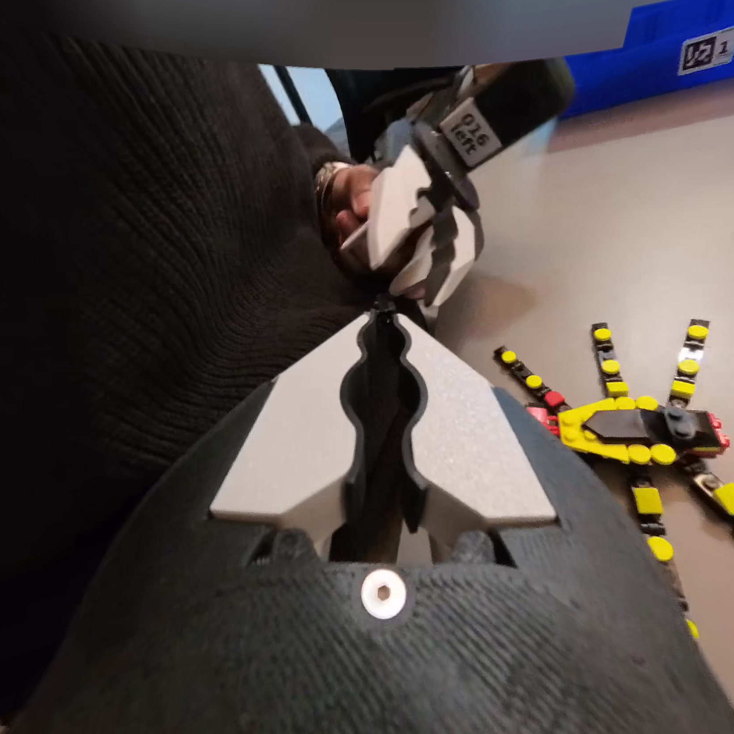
1. What's the range from the camera to the surface at (x=687, y=254)?
21.6 cm
2. Give me the direct distance from the surface at (x=726, y=620) to the surface at (x=93, y=260).
26.0 cm
3. What depth would a depth sensor at the camera report for the surface at (x=688, y=414)?
14.2 cm
4. Depth of the surface at (x=506, y=503) from the viewer?
6.6 cm
5. how far apart the surface at (x=575, y=468) and the surface at (x=688, y=414)
11.6 cm
